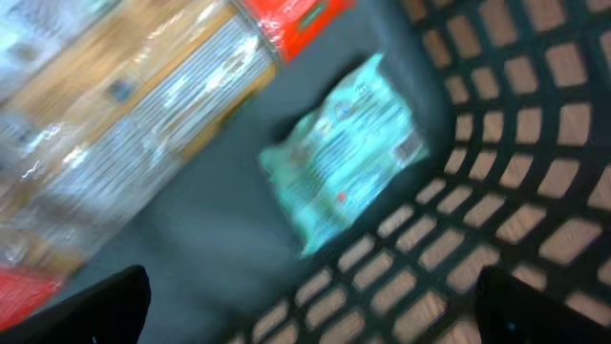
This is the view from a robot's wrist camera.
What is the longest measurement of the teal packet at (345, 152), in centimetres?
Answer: 11.4 centimetres
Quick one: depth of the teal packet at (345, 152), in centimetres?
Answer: 20.4 centimetres
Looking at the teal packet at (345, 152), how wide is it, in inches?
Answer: 2.8 inches
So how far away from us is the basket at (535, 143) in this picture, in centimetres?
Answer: 17.7 centimetres
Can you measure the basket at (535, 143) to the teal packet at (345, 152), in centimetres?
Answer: 11.0 centimetres
